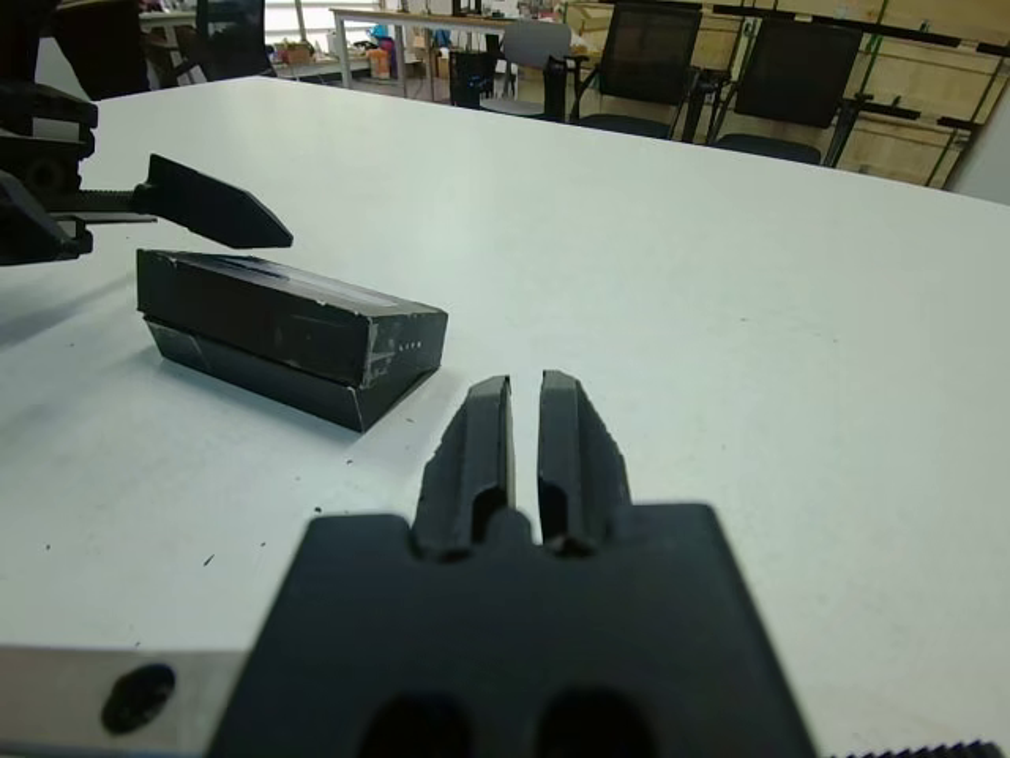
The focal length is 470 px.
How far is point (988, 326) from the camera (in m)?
0.27
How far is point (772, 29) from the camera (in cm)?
166.9
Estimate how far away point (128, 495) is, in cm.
14.8
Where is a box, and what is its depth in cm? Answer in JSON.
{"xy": [251, 373], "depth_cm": 18.0}
